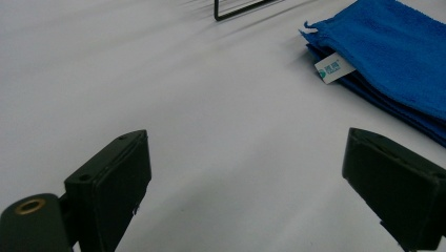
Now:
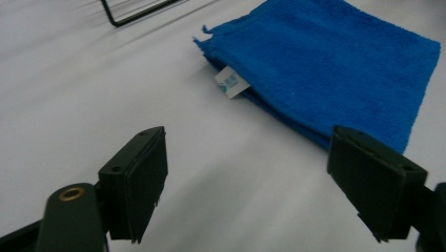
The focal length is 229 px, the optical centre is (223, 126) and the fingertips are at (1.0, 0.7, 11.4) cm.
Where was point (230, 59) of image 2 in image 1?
[339, 46]
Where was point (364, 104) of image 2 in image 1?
out of view
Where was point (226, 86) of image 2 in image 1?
[325, 72]
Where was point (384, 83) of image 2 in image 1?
out of view
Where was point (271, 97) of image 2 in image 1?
[374, 80]
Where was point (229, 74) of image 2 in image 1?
[333, 60]
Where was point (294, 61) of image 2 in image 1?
[381, 56]
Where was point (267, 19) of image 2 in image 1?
[351, 22]
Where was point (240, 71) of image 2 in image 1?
[347, 57]
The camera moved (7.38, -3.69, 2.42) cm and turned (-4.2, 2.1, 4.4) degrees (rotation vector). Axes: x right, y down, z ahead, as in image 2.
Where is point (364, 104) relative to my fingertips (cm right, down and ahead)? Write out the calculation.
Match in image 1: out of view, so can't triangulate
Depth ~ 16.0 cm
Right of the camera = (x - centre x) * depth / focal length = (364 - 223) * 16.0 / 229 = 9.9 cm
Down from the camera = (y - centre y) * depth / focal length = (104 - 126) * 16.0 / 229 = -1.5 cm
Offset = (right, down, depth) - fingertips = (9.9, -1.5, 16.0) - (1.0, 0.7, 11.4) = (8.9, -2.2, 4.6) cm
Between the fingers? no
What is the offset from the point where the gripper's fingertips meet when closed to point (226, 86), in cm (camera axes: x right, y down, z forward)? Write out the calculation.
Match in image 1: (325, 72)
Lens distortion: small
Without the rotation = (325, 72) rotated by (4.2, -2.1, -4.4) degrees = (312, 47)
Parallax in x = 312 - 226 = 86 px
Pixels from centre = 312 - 223 = 89 px
Depth = (focal length * move right - pixels from centre * move ahead) / parallax = (229 * 7.38 - 89 * 2.42) / 86 = (1690.02 - 215.38) / 86 = 1474.64 / 86 = 17.1 cm
Right of the camera = (x - centre x) * depth / focal length = (226 - 223) * 17.1 / 229 = 0.2 cm
Down from the camera = (y - centre y) * depth / focal length = (86 - 126) * 17.1 / 229 = -3.0 cm
Offset = (right, down, depth) - fingertips = (0.2, -3.0, 17.1) - (1.0, 0.7, 11.4) = (-0.8, -3.7, 5.7) cm
Between the fingers? no
